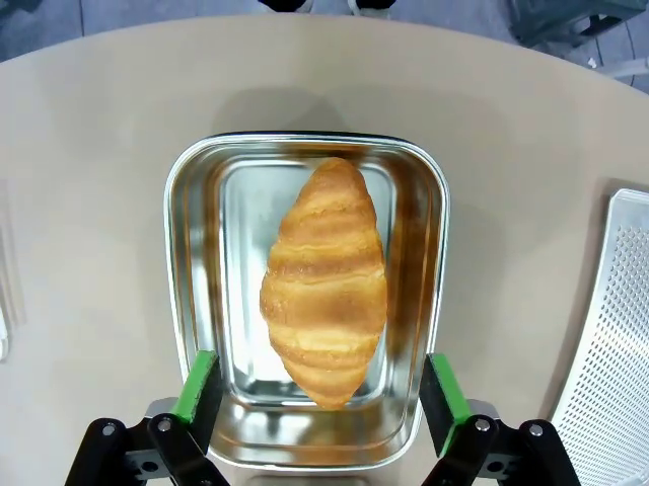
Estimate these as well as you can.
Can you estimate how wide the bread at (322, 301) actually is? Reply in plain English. 0.062 m wide.
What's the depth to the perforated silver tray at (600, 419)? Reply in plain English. Approximately 0.269 m.
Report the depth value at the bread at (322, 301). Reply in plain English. Its depth is about 0.172 m.
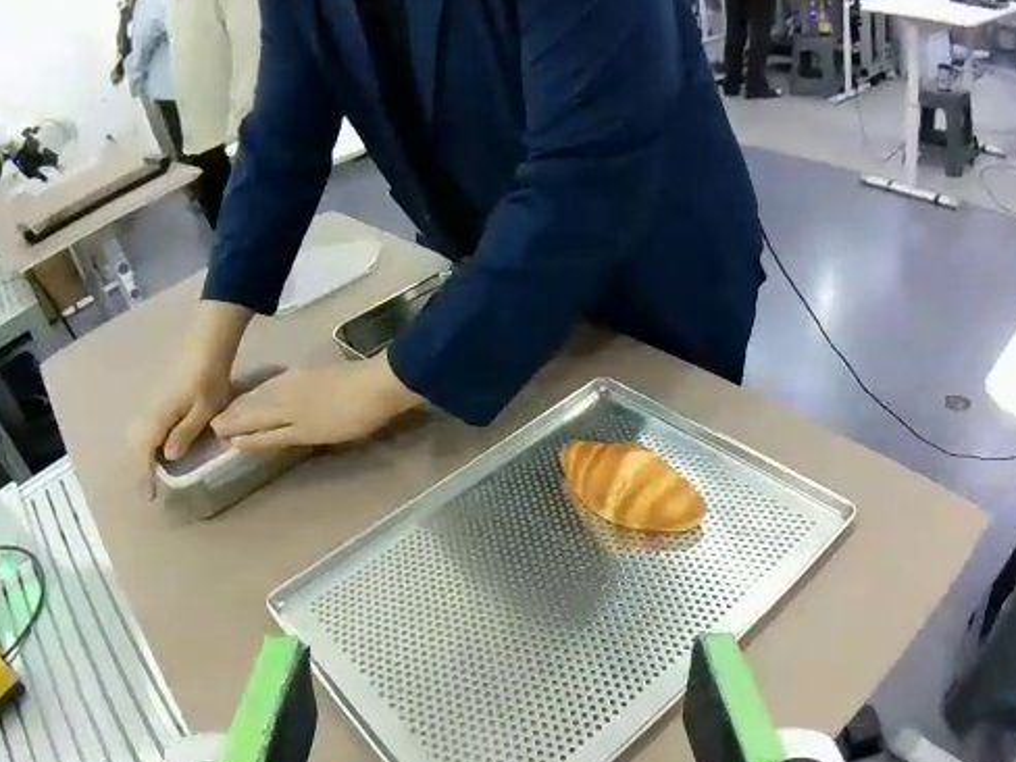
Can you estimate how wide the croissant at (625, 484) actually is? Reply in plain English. 0.065 m wide.
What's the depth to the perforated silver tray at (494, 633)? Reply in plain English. Approximately 0.567 m.
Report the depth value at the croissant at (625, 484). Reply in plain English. Its depth is about 0.606 m.
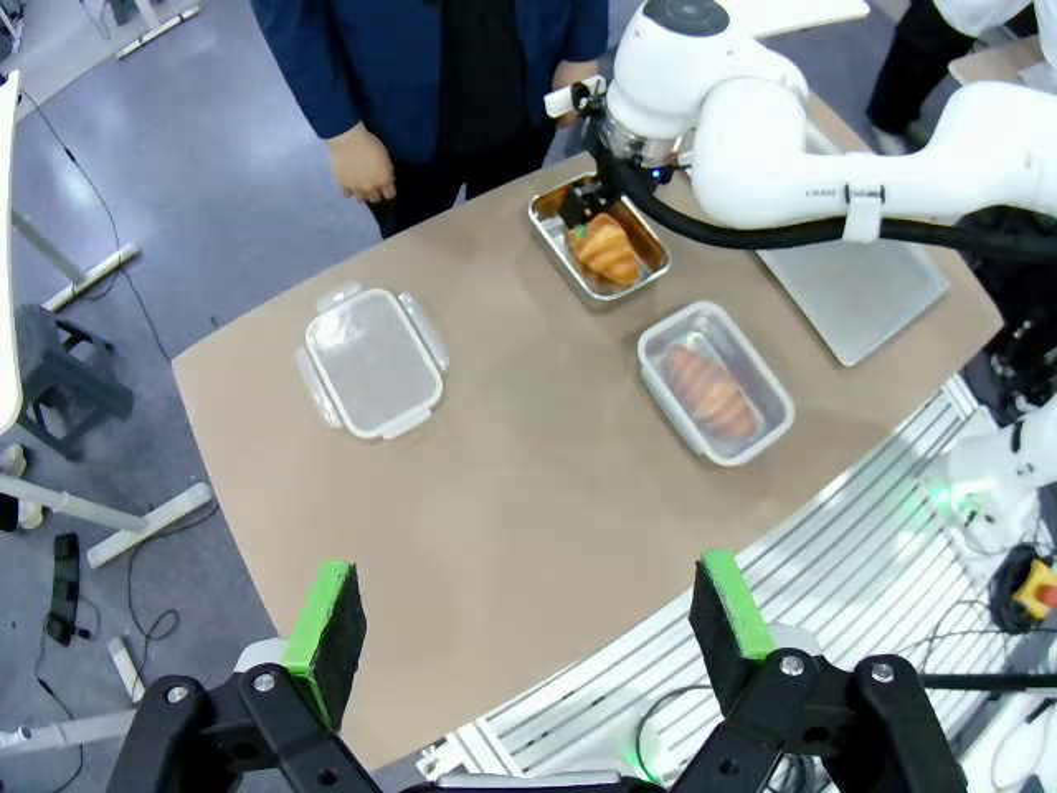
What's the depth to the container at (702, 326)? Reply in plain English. Approximately 0.742 m.
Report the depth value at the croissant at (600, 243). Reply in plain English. Its depth is about 0.732 m.
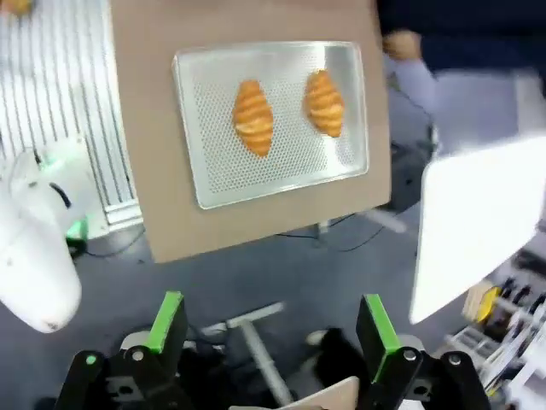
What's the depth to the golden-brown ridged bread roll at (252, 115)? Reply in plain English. Approximately 0.545 m.
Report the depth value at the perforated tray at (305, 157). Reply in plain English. Its depth is about 0.658 m.
